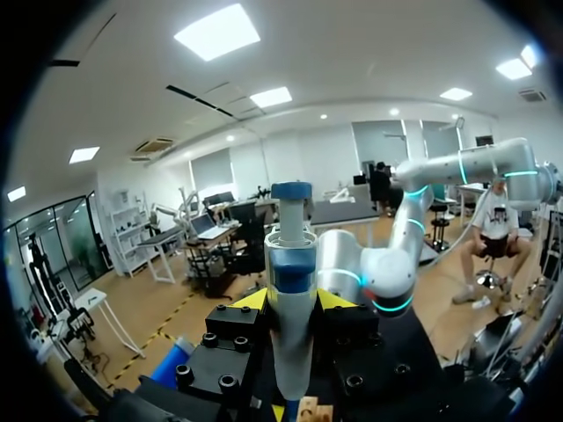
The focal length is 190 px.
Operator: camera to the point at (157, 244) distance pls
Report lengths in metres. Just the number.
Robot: 2.34
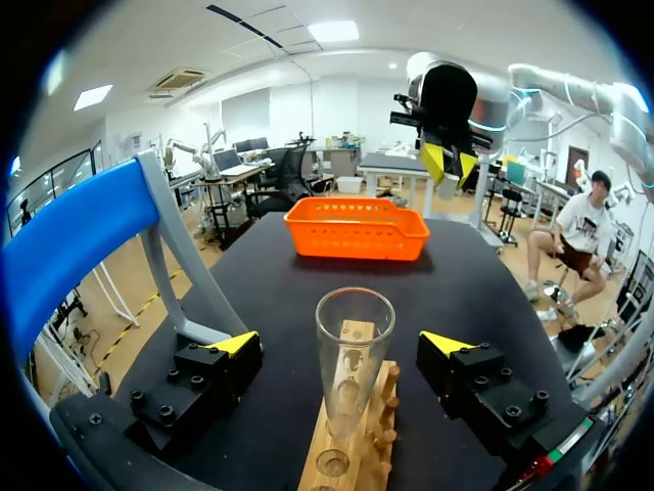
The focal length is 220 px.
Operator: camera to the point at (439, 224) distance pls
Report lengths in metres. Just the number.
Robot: 0.60
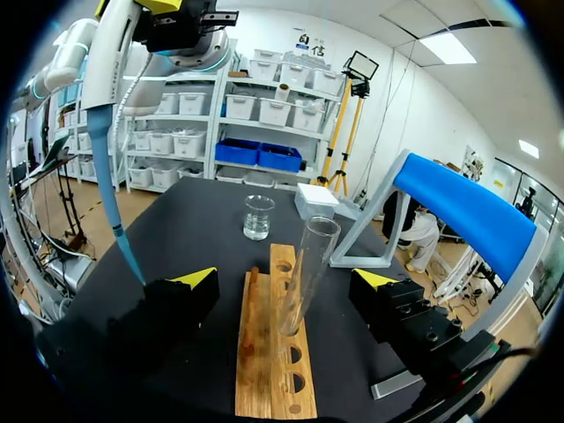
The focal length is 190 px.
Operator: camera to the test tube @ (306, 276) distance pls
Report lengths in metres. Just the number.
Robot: 0.12
